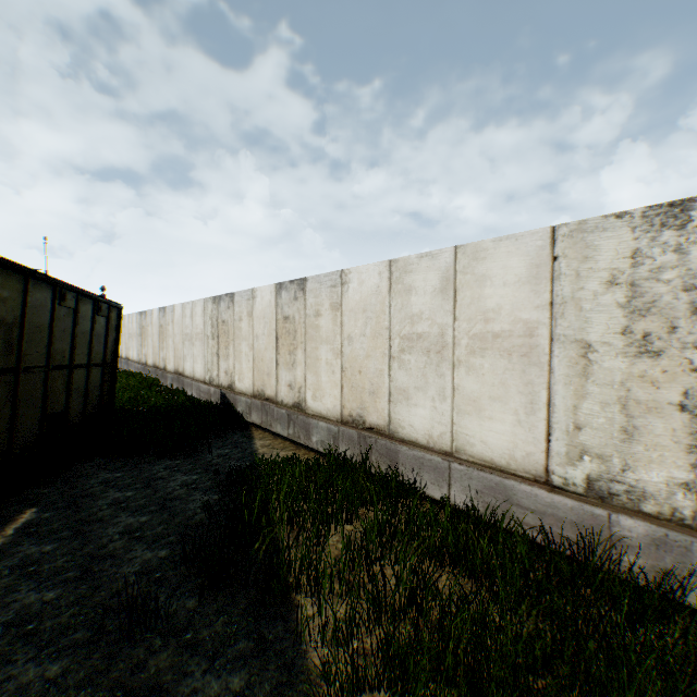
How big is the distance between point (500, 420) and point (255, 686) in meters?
3.55

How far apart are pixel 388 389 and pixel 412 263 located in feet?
6.79

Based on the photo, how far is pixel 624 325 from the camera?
3.45 metres

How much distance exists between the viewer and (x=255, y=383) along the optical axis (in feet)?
30.7

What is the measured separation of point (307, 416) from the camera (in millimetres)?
7500

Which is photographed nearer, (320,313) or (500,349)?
(500,349)

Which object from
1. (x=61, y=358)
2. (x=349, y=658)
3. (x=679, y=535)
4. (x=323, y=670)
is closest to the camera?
(x=323, y=670)

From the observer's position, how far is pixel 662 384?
10.6 feet

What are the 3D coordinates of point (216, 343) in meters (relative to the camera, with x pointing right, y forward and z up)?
(-4.32, 11.37, 0.16)

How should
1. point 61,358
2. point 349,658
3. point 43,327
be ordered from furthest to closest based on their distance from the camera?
point 61,358 > point 43,327 > point 349,658

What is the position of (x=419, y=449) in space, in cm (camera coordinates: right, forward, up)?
(109, 532, -154)

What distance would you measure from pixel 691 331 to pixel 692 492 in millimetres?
1440

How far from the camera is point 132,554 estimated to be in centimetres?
405

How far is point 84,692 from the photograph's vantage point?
250 cm

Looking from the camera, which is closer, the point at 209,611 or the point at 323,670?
the point at 323,670

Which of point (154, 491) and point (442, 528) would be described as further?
point (154, 491)

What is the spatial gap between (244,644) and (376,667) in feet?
3.79

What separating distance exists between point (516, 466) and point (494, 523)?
0.80 meters

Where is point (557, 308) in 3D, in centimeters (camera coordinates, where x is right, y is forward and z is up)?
(233, 389, 44)

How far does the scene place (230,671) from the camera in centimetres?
266

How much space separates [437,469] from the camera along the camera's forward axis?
5.07 meters

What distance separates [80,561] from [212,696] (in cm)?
252

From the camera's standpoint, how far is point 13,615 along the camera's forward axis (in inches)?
125
